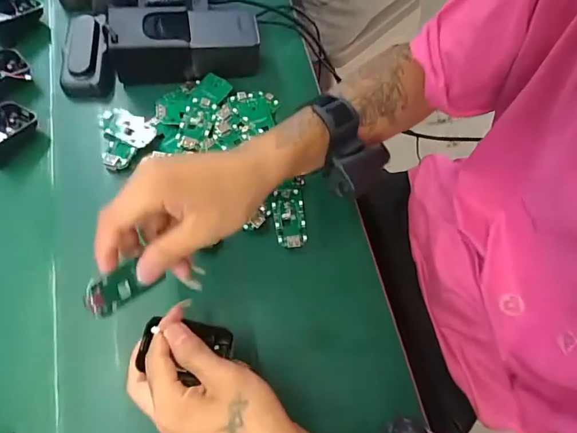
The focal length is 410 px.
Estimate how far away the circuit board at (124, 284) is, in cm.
29.6
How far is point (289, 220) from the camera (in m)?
0.414
